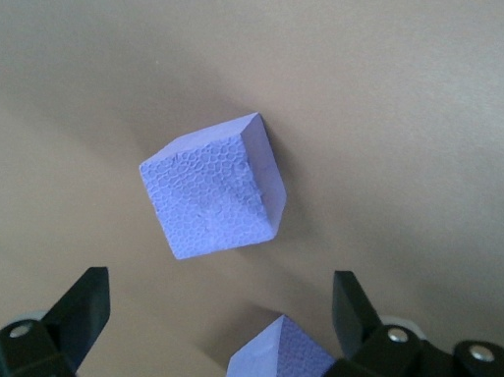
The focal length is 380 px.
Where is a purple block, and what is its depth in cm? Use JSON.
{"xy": [213, 183], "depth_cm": 19.4}
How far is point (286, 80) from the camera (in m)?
0.234
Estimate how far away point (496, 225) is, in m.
0.232
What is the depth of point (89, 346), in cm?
13.4
